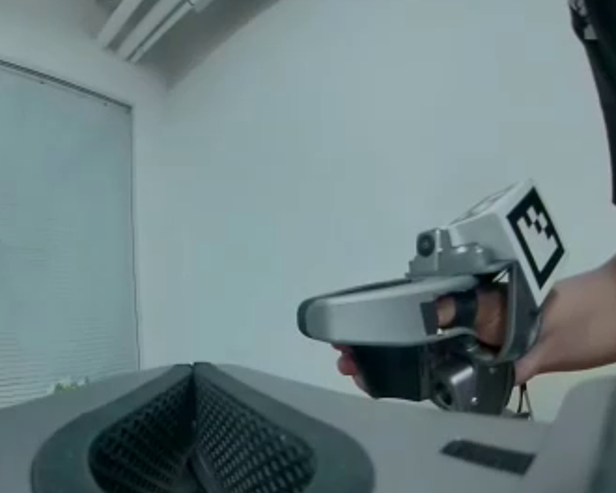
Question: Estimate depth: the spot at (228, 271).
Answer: Roughly 122.0 centimeters.

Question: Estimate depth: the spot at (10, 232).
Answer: Roughly 64.5 centimeters.

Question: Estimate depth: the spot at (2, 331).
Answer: Roughly 57.3 centimeters.

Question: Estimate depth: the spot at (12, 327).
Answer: Roughly 60.8 centimeters.

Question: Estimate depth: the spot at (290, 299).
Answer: Roughly 109.0 centimeters.

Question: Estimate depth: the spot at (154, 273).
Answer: Roughly 125.6 centimeters.

